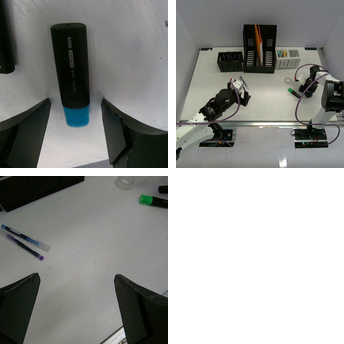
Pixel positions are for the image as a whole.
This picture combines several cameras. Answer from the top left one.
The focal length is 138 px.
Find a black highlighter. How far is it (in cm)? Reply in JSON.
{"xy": [70, 66], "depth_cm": 10.3}
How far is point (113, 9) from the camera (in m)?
0.09
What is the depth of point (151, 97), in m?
0.14
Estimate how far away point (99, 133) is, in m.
0.19
